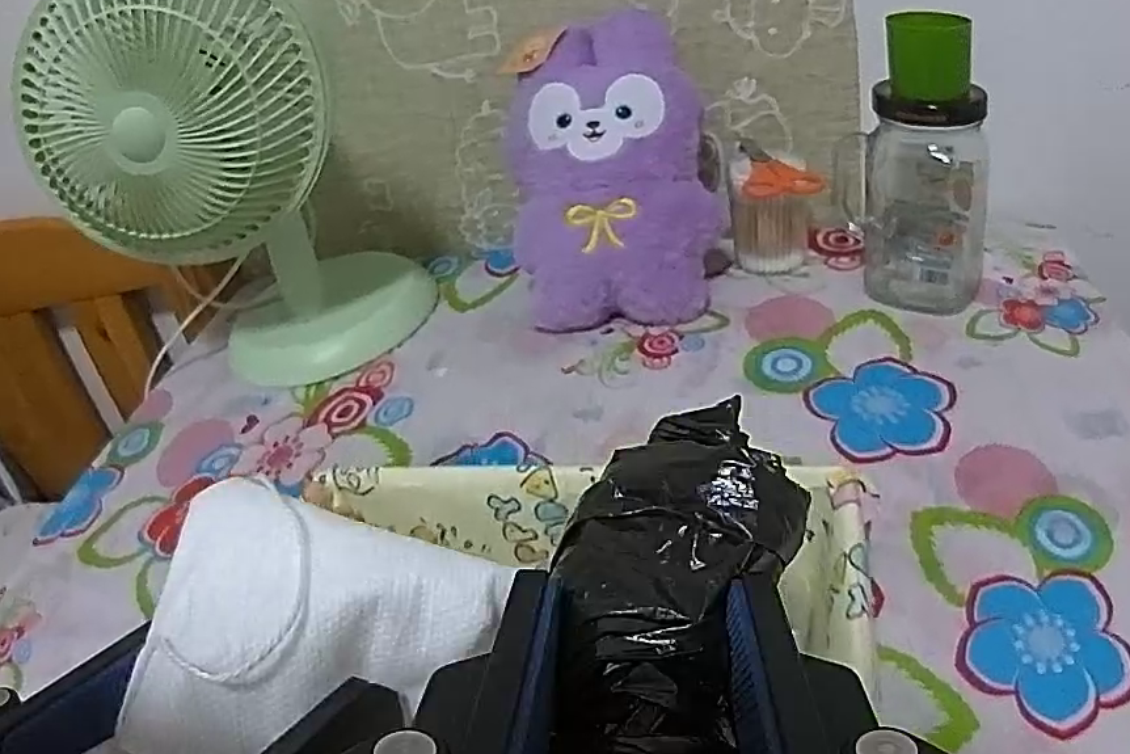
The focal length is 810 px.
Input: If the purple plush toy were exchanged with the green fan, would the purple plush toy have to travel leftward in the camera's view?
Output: yes
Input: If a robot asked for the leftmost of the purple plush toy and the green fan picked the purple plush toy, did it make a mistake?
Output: yes
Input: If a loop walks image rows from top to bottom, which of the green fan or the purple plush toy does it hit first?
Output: the green fan
